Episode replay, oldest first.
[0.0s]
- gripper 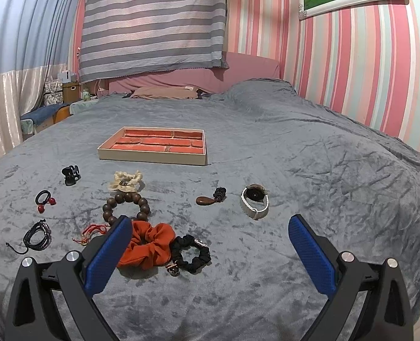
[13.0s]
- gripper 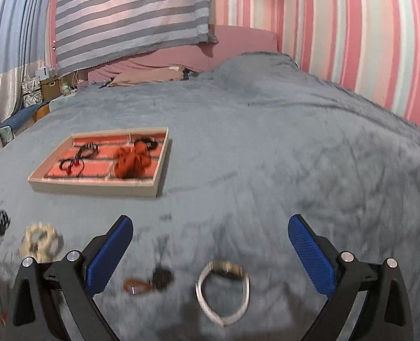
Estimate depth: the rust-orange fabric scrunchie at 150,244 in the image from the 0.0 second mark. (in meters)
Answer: 0.247 m
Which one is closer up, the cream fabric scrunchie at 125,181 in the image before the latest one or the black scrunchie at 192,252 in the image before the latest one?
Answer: The black scrunchie
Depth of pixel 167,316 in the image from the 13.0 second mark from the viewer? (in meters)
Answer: 0.163 m
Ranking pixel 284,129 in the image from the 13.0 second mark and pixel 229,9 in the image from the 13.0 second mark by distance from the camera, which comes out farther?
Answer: Pixel 229,9 in the image from the 13.0 second mark
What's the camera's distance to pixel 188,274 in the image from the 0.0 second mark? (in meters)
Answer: 0.241 m
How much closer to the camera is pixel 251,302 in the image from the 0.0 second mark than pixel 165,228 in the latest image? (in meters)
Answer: 0.069 m
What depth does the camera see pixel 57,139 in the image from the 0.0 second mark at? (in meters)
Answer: 0.631 m
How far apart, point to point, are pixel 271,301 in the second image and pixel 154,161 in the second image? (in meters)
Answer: 0.359 m
